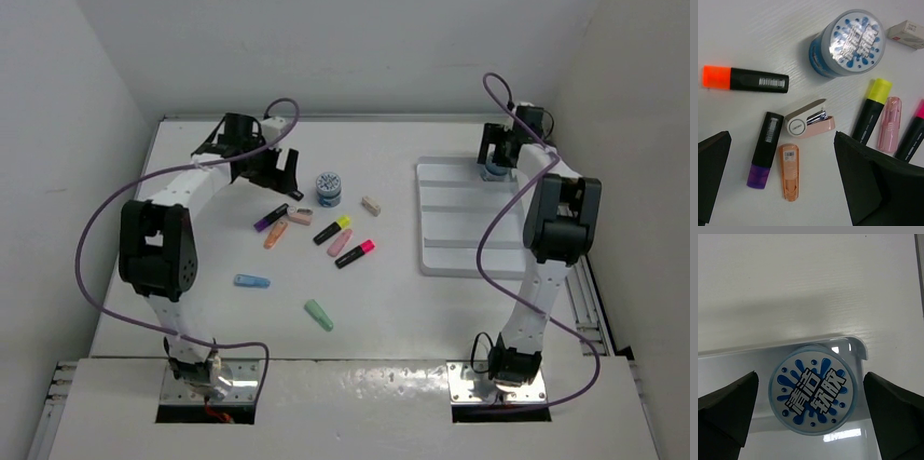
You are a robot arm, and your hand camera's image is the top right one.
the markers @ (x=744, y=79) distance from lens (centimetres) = 22
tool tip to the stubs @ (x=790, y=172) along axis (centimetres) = 2
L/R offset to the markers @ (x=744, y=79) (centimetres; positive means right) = -5
